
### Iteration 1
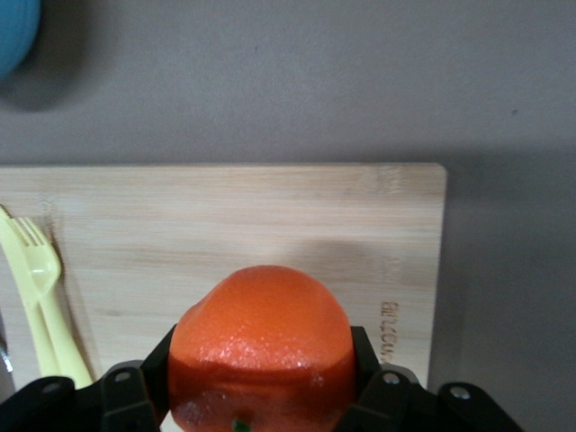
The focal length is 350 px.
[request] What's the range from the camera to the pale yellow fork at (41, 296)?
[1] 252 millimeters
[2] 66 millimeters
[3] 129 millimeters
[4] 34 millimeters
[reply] [1] 252 millimeters

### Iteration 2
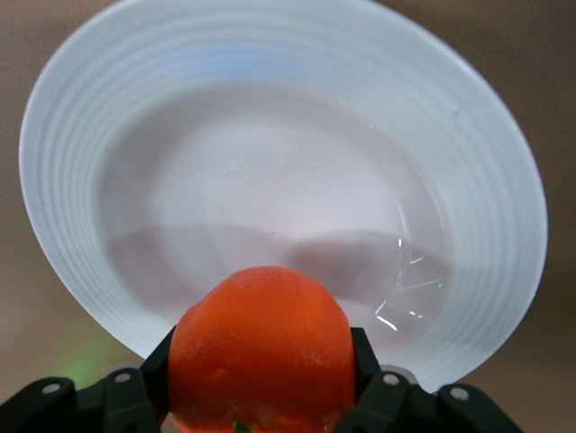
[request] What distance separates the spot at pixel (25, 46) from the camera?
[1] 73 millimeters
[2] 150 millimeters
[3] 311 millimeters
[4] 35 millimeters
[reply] [2] 150 millimeters
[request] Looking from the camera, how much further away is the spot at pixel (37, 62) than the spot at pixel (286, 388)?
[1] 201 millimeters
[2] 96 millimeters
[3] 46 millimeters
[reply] [3] 46 millimeters
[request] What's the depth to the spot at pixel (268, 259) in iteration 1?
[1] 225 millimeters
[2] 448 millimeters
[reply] [1] 225 millimeters
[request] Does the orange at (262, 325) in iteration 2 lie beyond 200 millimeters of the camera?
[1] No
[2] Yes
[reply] [1] No
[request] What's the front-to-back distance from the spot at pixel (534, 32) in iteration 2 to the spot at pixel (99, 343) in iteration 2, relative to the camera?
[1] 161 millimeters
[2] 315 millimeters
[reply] [1] 161 millimeters
